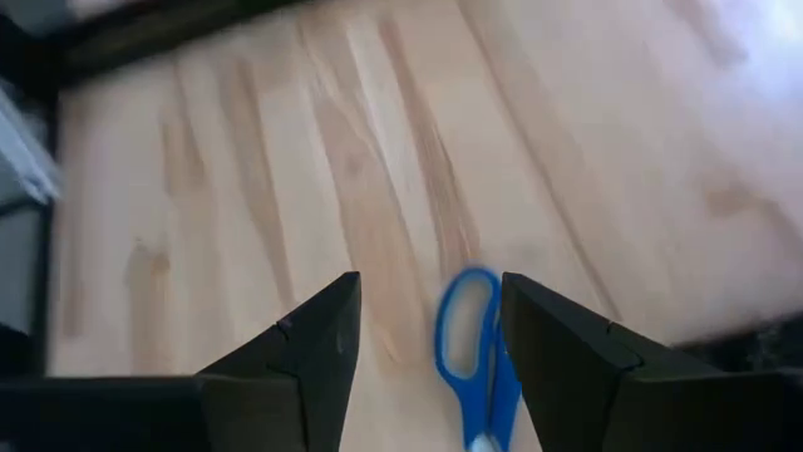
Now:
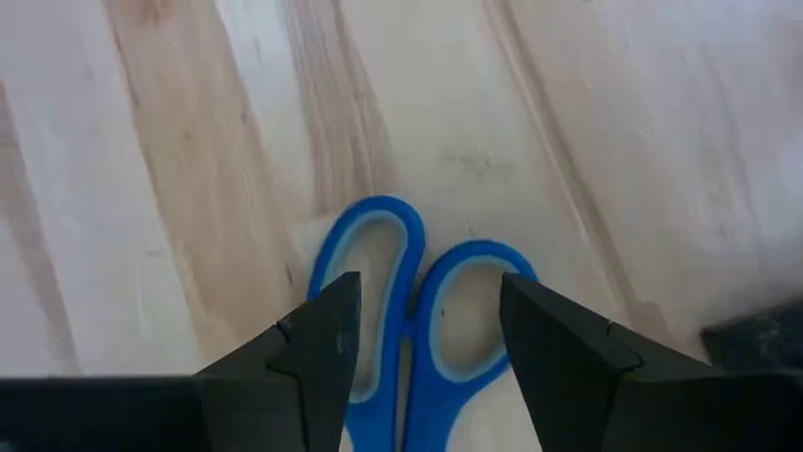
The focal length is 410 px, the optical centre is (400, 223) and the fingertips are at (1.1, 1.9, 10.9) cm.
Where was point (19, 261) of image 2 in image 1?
[280, 301]
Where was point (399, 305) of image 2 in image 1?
[488, 327]
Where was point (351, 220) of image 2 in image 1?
[460, 281]
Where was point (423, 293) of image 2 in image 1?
[502, 319]
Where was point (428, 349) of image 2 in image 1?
[504, 352]
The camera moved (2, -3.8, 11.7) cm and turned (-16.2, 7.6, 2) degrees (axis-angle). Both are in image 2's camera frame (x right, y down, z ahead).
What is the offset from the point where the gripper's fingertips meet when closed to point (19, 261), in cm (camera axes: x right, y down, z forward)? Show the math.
Same point in image 1: (280, 301)
Lens distortion: small
With the camera's turn undone = (280, 301) rotated by (16.2, -7.6, -2) degrees = (221, 190)
Parallax in x = 221 - 19 = 202 px
Pixels from centre = 221 - 400 = -179 px
Depth = (focal length · move right - pixels from centre · move ahead) / parallax = (410 · 2 - (-179) · 11.7) / 202 = (820 - (-2094.3)) / 202 = 2914.3 / 202 = 14.4 cm
Right of the camera ≈ -13.6 cm
Down from the camera ≈ 1.4 cm
From the fingertips = (right, down, depth) - fingertips = (-13.6, 1.4, 14.4) - (1.1, 1.9, 10.9) = (-14.7, -0.5, 3.5) cm
Is that point where the fingertips would close? no
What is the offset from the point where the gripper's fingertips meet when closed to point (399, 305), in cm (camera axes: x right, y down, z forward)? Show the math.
Same point in image 1: (488, 327)
Lens distortion: small
With the camera's turn undone = (488, 327) rotated by (16.2, -7.6, -2) degrees = (432, 206)
Parallax in y = 206 - 305 = -99 px
Pixels from centre = 206 - 223 = -17 px
Depth = (focal length · move down - pixels from centre · move ahead) / parallax = (410 · (-3.8) - (-17) · 11.7) / (-99) = (-1558 - (-198.9)) / (-99) = -1359.1 / (-99) = 13.7 cm
Right of the camera = (x - centre x) · depth / focal length = (399 - 400) · 13.7 / 410 = 0.0 cm
Down from the camera = (y - centre y) · depth / focal length = (305 - 223) · 13.7 / 410 = 2.7 cm
From the fingertips = (right, down, depth) - fingertips = (0.0, 2.7, 13.7) - (1.1, 1.9, 10.9) = (-1.1, 0.8, 2.8) cm
Is that point where the fingertips would close? no
